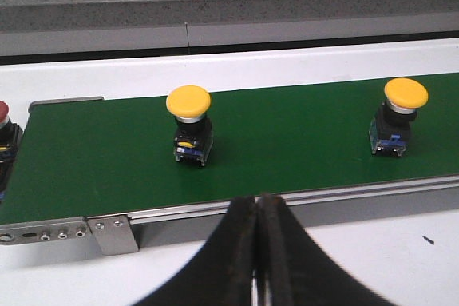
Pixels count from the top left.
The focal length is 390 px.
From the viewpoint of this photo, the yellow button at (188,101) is 335 mm away.
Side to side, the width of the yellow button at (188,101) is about 37 mm.
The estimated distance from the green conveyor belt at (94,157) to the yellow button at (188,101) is 121 mm.
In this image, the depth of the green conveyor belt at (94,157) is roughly 382 mm.
